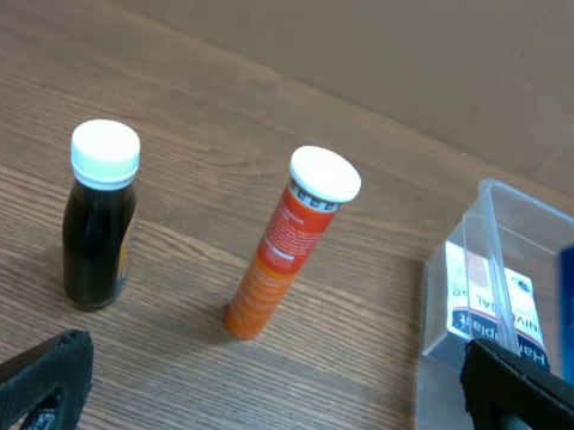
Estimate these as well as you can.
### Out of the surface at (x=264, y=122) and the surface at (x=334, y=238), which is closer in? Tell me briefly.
That would be the surface at (x=334, y=238).

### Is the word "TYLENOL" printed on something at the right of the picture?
Yes, it is.

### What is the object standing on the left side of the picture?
It is a small dark bottle with a white cap.

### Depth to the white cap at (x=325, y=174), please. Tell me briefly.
Approximately 17.0 centimeters.

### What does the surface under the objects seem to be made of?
Wood, or a wood-look material

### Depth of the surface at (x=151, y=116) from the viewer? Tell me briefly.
That's 39.0 centimeters.

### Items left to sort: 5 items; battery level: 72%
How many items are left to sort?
5 items

